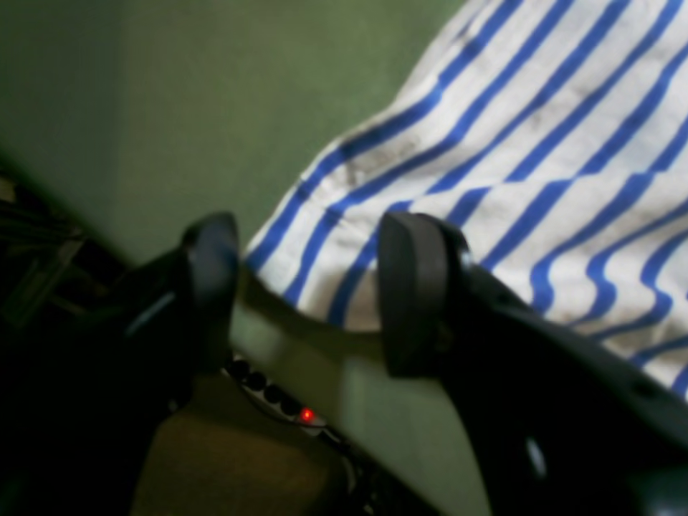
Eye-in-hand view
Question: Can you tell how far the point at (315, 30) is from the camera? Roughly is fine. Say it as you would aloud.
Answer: fifteen centimetres

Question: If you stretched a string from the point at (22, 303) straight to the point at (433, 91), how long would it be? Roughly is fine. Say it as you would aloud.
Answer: one hundred centimetres

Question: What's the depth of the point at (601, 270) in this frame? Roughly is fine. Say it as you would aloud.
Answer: fifteen centimetres

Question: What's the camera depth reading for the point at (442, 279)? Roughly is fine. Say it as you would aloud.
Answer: eight centimetres

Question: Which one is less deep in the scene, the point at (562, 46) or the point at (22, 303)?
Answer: the point at (562, 46)

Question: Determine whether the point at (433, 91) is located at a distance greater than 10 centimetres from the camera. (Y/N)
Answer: Y

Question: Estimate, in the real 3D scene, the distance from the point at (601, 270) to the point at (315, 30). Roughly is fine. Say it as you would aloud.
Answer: fourteen centimetres

